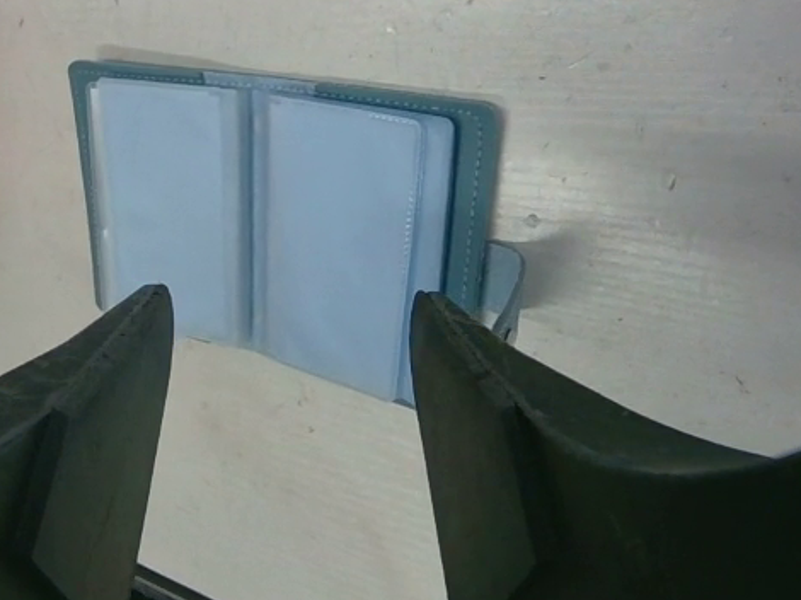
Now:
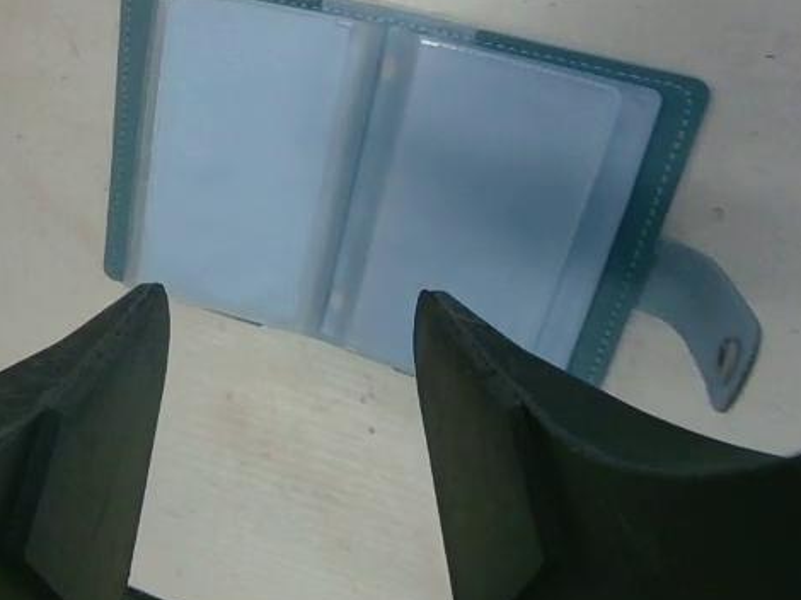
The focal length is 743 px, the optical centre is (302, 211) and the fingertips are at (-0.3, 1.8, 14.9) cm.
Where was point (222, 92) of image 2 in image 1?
[143, 156]
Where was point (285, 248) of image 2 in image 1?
[210, 277]
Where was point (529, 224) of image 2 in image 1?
[375, 241]
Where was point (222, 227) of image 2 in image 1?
[164, 264]
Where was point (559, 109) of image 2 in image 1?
[380, 143]
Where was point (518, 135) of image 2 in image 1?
[354, 168]
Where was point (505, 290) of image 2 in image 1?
[369, 300]
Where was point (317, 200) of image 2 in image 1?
[225, 236]
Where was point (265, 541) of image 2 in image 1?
[252, 532]
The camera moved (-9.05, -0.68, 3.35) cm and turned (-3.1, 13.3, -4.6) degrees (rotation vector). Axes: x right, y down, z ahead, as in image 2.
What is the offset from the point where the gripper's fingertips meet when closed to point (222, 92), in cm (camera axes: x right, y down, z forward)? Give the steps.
Same point in image 1: (143, 156)
Lens distortion: small
With the camera's turn undone = (143, 156) rotated by (3.1, -13.3, 4.6) degrees = (-45, 88)
Parallax in x = -45 − 222 = -267 px
Pixels from centre = -45 − 302 = -347 px
Depth = (focal length × move right − pixels from centre × move ahead) ÷ parallax = (743 × (-9.05) − (-347) × 3.35) ÷ (-267) = (-6724.15 − (-1162.45)) ÷ (-267) = -5561.7 ÷ (-267) = 20.8 cm
Right of the camera = (x − centre x) × depth ÷ focal length = (222 − 302) × 20.8 ÷ 743 = -2.2 cm
Down from the camera = (y − centre y) × depth ÷ focal length = (92 − 211) × 20.8 ÷ 743 = -3.3 cm
From the fingertips = (right, down, depth) − fingertips = (-2.2, -3.3, 20.8) − (-0.3, 1.8, 14.9) = (-1.9, -5.1, 5.9) cm
If I closed now, would that point be between the fingertips? no
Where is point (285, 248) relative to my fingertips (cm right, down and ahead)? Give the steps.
Same point in image 1: (210, 277)
Lens distortion: small
With the camera's turn undone = (210, 277) rotated by (3.1, -13.3, 4.6) degrees = (23, 224)
Parallax in x = 23 − 285 = -262 px
Pixels from centre = 23 − 302 = -279 px
Depth = (focal length × move right − pixels from centre × move ahead) ÷ parallax = (743 × (-9.05) − (-279) × 3.35) ÷ (-262) = (-6724.15 − (-934.65)) ÷ (-262) = -5789.5 ÷ (-262) = 22.1 cm
Right of the camera = (x − centre x) × depth ÷ focal length = (285 − 302) × 22.1 ÷ 743 = -0.5 cm
Down from the camera = (y − centre y) × depth ÷ focal length = (248 − 211) × 22.1 ÷ 743 = 1.1 cm
From the fingertips = (right, down, depth) − fingertips = (-0.5, 1.1, 22.1) − (-0.3, 1.8, 14.9) = (-0.2, -0.7, 7.2) cm
If I closed now, would that point be between the fingertips? no
